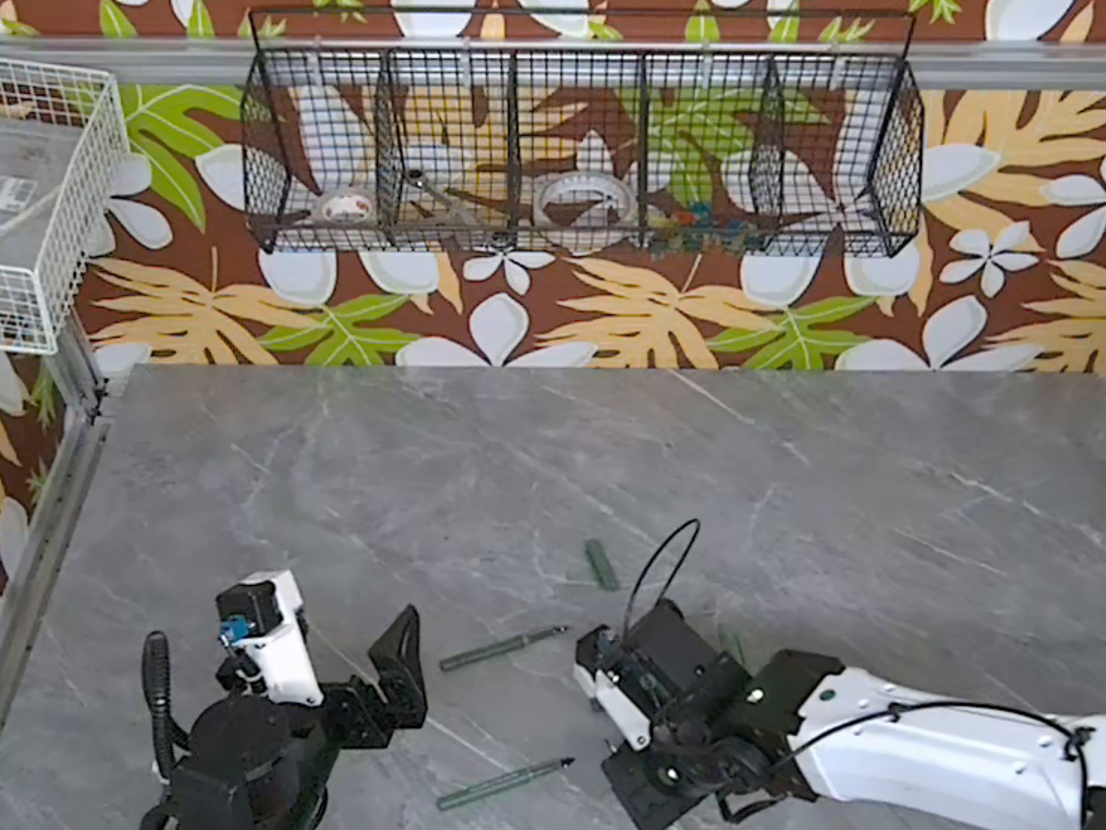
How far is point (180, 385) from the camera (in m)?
1.246
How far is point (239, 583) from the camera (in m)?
0.714
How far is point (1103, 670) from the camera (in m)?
1.011
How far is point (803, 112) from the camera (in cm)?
97.2
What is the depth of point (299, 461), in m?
1.168
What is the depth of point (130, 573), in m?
1.076
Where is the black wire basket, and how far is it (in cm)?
(389, 133), 98.5 cm
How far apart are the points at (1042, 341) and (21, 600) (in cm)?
112.3
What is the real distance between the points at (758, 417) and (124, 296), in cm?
69.6
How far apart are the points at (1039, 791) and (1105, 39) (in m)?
0.731
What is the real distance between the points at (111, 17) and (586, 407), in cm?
59.2
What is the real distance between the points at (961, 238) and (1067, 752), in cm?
74.0
